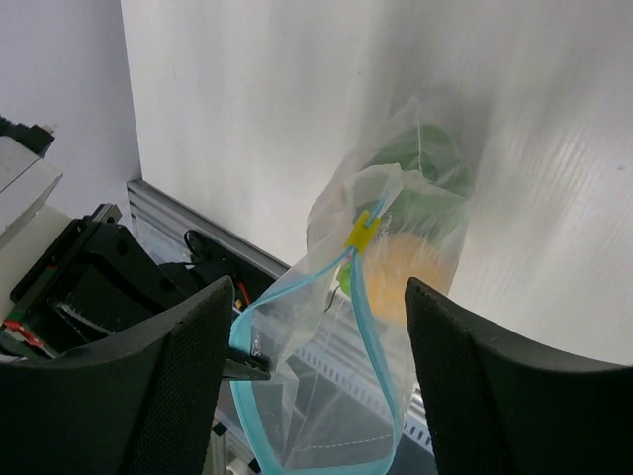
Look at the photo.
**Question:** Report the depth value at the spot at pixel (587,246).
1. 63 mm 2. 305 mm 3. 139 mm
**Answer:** 2

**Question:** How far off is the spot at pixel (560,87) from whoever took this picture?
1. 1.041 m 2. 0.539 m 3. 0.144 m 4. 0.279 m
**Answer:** 4

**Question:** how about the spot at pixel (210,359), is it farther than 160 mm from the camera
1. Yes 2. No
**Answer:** 2

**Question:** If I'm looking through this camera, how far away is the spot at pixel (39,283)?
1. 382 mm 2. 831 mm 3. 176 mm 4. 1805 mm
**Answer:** 3

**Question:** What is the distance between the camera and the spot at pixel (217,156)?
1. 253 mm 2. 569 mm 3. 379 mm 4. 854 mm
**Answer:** 2

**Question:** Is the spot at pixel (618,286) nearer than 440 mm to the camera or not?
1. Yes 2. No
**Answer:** 1

